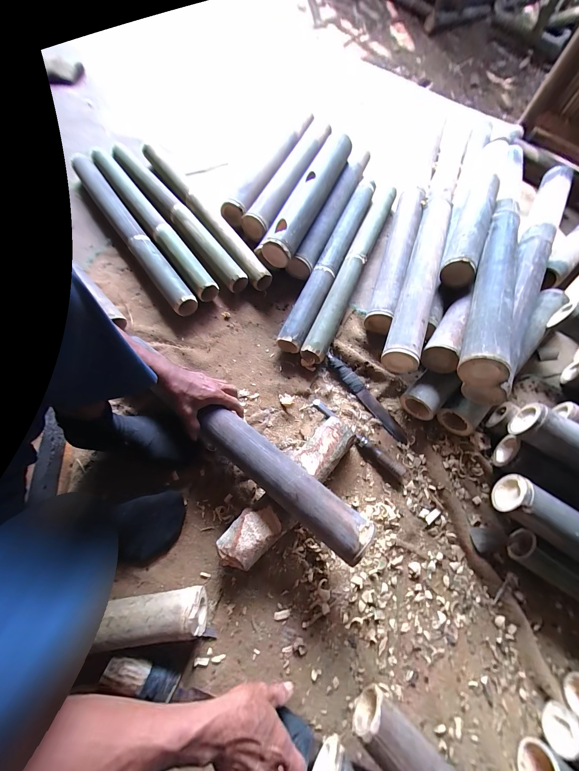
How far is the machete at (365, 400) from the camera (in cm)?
64.7
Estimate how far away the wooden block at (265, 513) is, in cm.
53.6
